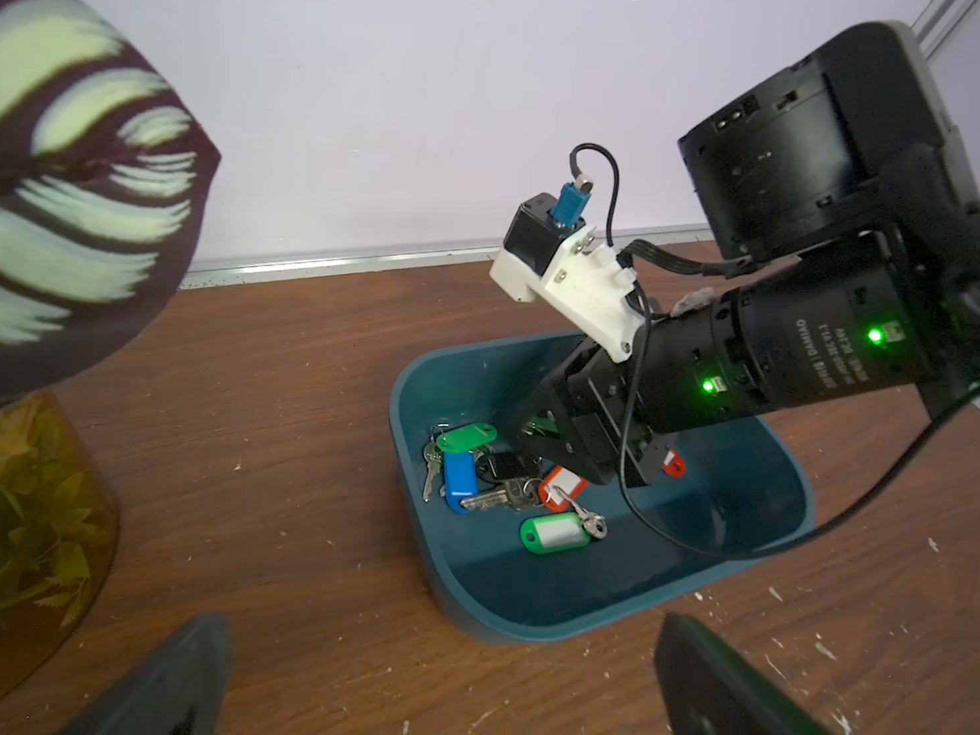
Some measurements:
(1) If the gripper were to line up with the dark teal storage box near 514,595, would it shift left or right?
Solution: Right, judging by the image.
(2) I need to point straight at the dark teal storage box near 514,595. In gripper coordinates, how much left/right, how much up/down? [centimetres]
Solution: It's 4.8 centimetres right and 14.6 centimetres down.
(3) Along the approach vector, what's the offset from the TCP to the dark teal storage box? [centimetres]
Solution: I'd say 11.9 centimetres.
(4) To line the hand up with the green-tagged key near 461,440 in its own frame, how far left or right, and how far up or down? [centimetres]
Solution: The gripper should go 2.0 centimetres right and 9.7 centimetres down.
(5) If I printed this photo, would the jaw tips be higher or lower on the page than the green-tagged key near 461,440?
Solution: The jaw tips are lower in the photo.
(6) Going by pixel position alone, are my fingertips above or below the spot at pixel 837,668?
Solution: The fingertips appear above the spot at pixel 837,668 in the photo.
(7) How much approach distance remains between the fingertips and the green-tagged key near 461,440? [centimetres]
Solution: Around 19.6 centimetres forward.
